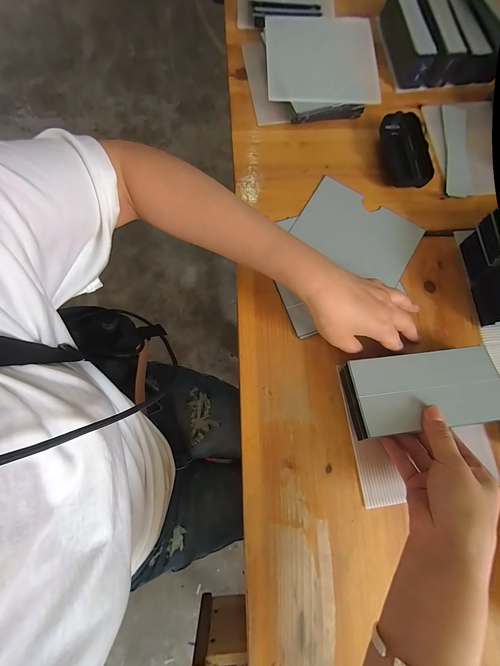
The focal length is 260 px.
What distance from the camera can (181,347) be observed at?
1.11 meters

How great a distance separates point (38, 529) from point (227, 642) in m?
0.33

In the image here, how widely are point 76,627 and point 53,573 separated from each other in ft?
0.12

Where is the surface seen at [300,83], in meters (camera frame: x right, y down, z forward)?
(0.070, -0.350, 0.387)

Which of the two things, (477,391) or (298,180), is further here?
(298,180)

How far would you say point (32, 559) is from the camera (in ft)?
0.50

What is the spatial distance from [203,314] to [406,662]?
3.510 ft

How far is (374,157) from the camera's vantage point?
0.39 m

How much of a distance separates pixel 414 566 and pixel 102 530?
24.5 centimetres

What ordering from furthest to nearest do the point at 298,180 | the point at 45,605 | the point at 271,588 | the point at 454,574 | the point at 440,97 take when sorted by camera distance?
the point at 440,97
the point at 298,180
the point at 271,588
the point at 454,574
the point at 45,605

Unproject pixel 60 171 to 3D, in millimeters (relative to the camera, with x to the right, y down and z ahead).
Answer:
(-145, -122, 204)

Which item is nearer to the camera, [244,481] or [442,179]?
[244,481]

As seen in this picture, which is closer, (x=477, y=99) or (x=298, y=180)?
(x=298, y=180)

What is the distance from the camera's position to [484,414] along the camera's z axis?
0.874ft

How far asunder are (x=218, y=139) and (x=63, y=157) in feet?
5.11

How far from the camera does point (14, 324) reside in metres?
0.21

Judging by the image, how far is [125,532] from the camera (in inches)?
8.45

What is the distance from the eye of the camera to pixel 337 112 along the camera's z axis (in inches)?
15.29

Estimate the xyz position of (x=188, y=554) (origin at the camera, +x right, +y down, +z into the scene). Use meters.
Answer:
(-0.114, 0.407, 0.462)

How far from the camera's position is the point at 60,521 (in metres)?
0.18

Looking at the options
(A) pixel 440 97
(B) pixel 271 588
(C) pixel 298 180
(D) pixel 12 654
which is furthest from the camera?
(A) pixel 440 97

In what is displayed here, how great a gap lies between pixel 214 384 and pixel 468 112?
0.62 metres

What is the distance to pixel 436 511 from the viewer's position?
210 mm
